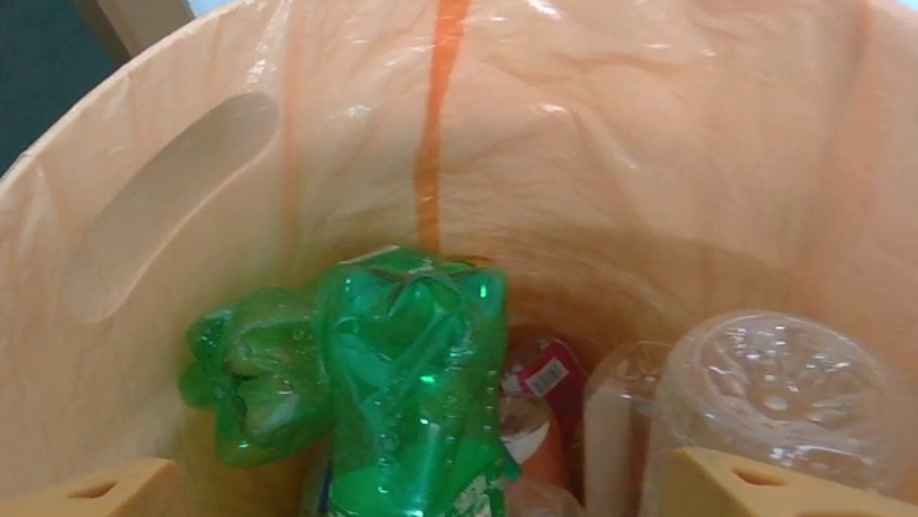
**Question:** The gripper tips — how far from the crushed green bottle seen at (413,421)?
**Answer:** 0.076 m.

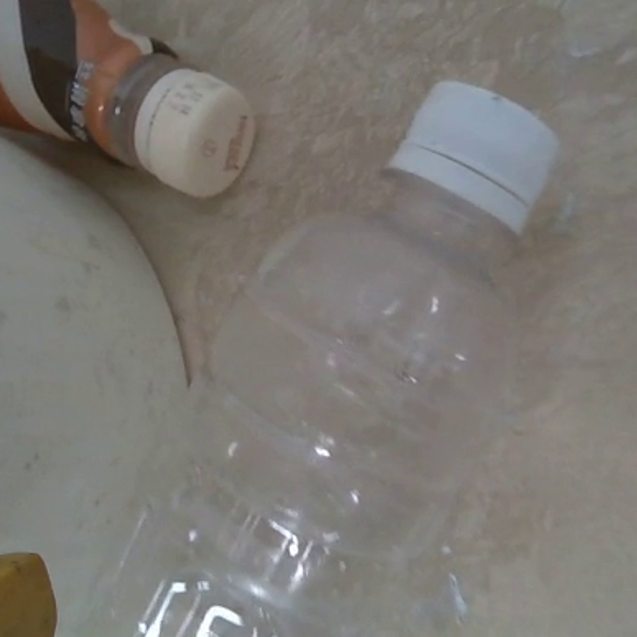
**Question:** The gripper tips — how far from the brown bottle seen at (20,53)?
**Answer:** 0.173 m.

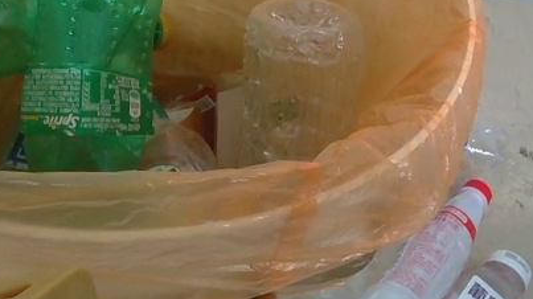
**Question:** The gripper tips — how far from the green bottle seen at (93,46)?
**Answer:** 0.191 m.

